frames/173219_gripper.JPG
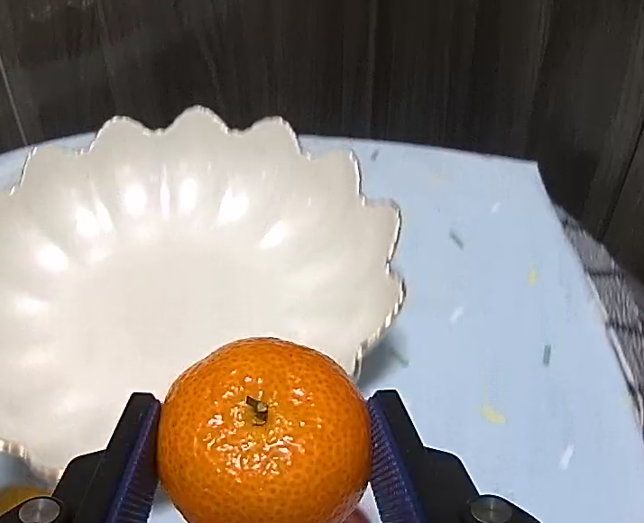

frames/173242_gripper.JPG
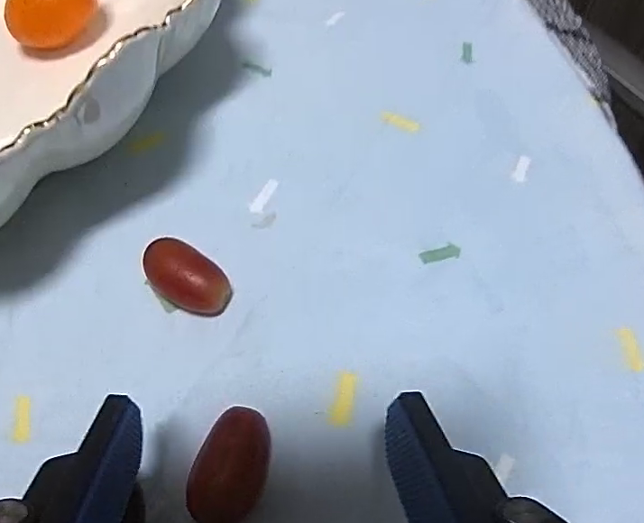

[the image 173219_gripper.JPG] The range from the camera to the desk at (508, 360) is 32.0 centimetres.
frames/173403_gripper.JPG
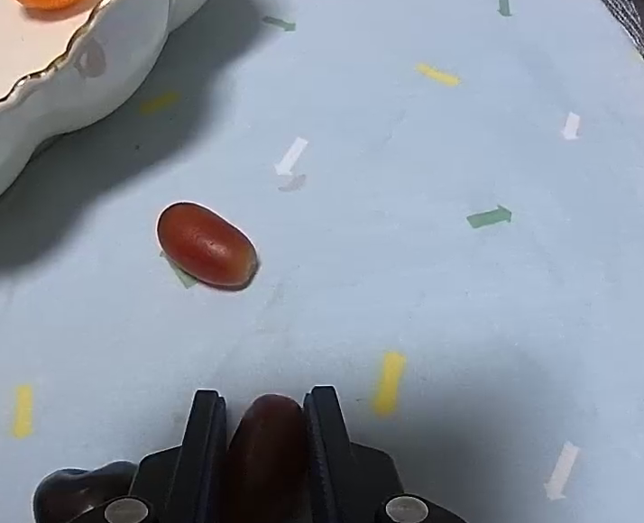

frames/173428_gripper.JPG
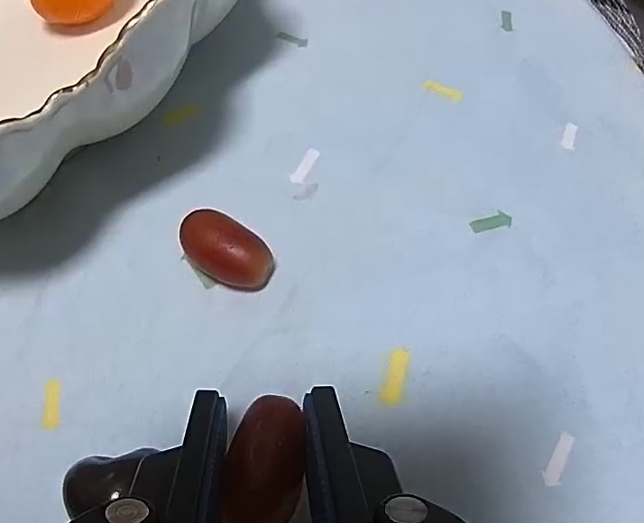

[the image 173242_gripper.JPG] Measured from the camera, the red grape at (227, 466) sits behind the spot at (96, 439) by 3.3 centimetres.
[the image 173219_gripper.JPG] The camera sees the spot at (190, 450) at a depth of 9.7 centimetres.
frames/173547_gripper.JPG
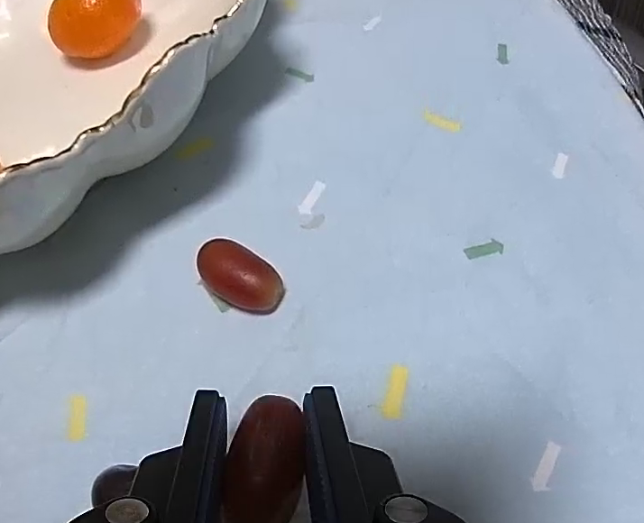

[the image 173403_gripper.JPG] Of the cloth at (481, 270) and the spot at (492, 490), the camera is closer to the spot at (492, 490).
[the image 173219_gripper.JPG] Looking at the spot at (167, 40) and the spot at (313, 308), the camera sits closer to the spot at (313, 308).
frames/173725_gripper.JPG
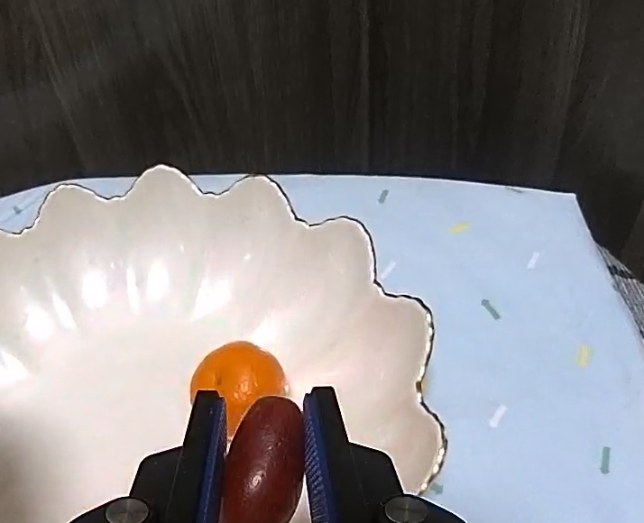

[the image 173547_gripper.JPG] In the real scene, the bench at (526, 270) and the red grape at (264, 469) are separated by 11.0 centimetres, point to point.
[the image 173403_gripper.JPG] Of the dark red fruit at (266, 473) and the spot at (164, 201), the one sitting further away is the spot at (164, 201).
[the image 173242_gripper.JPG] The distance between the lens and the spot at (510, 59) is 22.9 centimetres.
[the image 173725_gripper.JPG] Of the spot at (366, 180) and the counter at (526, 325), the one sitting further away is the spot at (366, 180).
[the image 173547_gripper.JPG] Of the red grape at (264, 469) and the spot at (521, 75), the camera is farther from the spot at (521, 75).
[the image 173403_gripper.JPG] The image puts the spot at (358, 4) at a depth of 20.8 centimetres.
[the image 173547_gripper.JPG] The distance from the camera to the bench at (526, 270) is 17.4 centimetres.
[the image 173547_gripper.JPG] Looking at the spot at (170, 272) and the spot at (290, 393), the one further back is the spot at (170, 272).
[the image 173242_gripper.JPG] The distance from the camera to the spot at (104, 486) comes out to 8.7 centimetres.
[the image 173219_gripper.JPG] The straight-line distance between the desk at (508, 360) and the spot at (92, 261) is 28.4 centimetres.
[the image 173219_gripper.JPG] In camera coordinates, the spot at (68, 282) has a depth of 35.2 centimetres.
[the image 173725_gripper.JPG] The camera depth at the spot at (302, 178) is 41.4 centimetres.
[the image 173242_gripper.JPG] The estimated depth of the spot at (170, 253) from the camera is 16.2 centimetres.
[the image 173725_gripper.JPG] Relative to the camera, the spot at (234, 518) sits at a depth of 10.3 centimetres.
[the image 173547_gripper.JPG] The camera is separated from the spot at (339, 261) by 18.1 centimetres.
